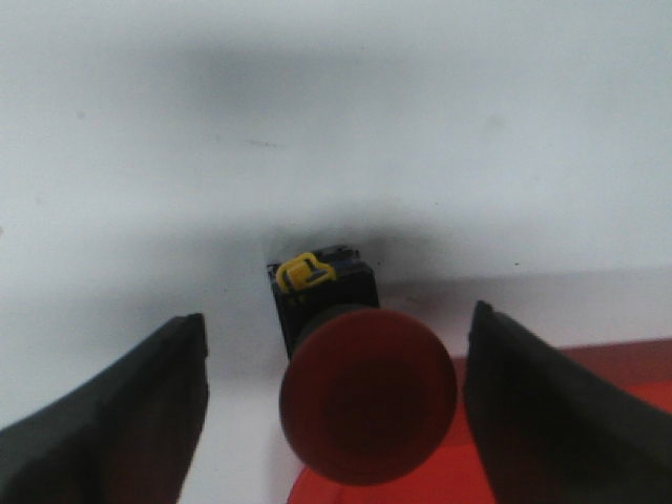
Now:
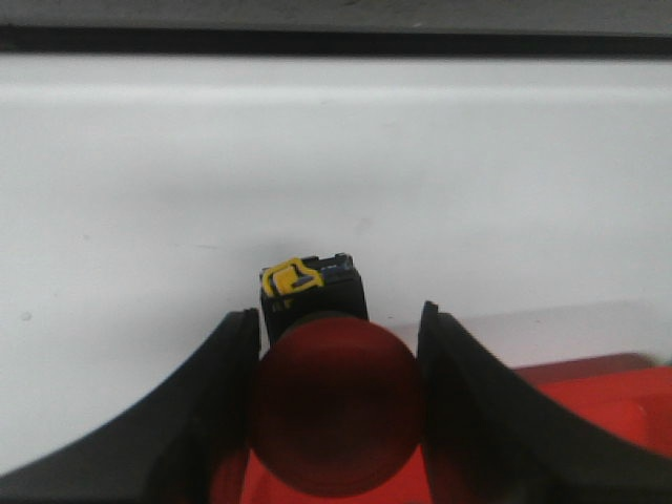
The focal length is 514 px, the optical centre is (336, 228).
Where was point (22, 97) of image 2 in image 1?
out of view
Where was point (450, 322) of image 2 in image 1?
on the gripper
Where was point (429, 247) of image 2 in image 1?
[583, 165]
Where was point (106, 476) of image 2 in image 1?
on the gripper
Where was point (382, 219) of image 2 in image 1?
[522, 119]
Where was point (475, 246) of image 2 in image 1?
[645, 168]
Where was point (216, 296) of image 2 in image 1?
[275, 218]
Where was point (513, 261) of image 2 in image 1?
out of view
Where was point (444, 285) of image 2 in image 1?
[595, 221]
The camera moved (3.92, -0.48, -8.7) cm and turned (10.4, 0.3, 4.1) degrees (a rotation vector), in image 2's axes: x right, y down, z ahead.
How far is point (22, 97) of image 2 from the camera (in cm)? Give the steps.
Same point in image 1: out of view, so can't triangulate
Estimated depth ≈ 24.0 cm
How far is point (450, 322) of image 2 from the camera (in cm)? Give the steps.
Same point in image 1: it moves with the camera, so can't triangulate
Estimated depth ≈ 11.3 cm
